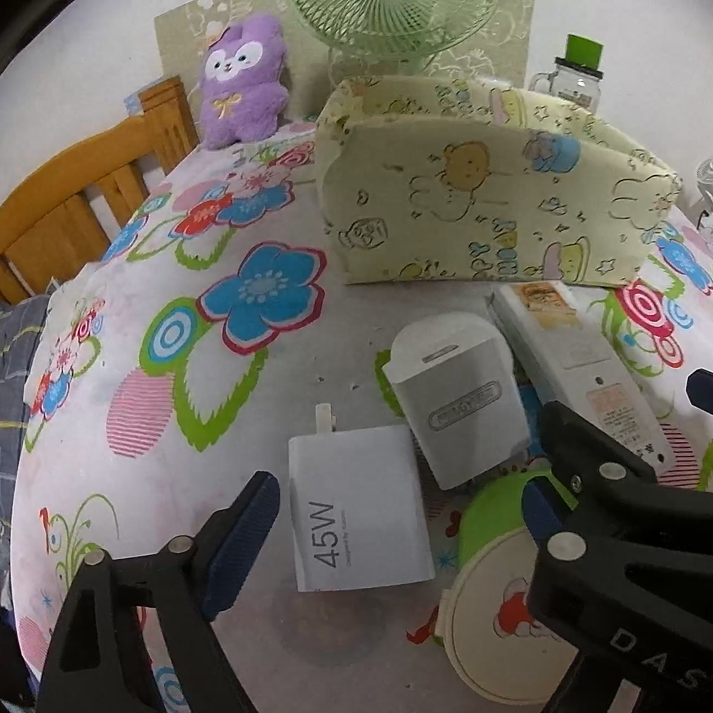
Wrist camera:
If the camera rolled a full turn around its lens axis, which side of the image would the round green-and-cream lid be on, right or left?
right
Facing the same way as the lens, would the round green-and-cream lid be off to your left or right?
right
